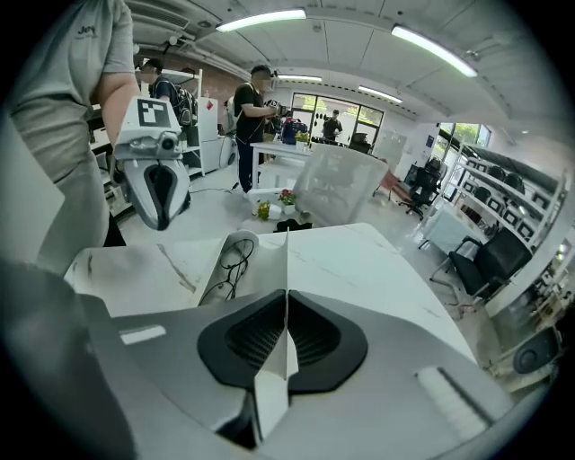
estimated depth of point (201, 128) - 197.0 cm
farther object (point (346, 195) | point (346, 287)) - point (346, 195)
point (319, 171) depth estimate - 72.1 cm
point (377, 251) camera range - 24.0 cm
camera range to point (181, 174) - 16.5 cm
